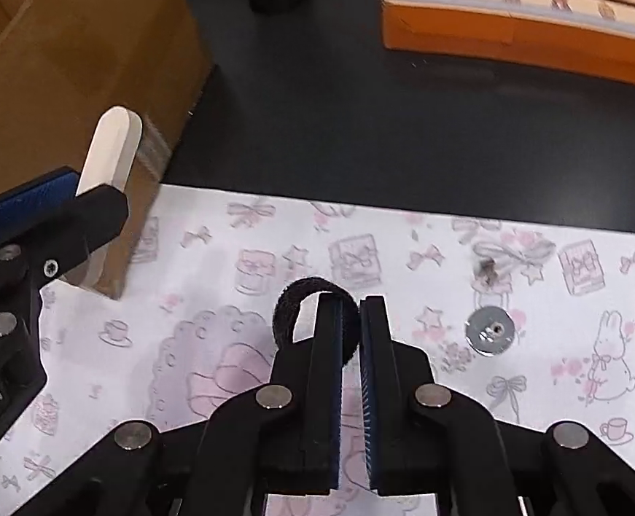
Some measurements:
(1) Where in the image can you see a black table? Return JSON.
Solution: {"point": [343, 111]}
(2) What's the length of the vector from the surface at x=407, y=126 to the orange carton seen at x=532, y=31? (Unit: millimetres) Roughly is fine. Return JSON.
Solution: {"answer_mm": 155}
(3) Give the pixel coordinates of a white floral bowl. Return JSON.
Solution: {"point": null}
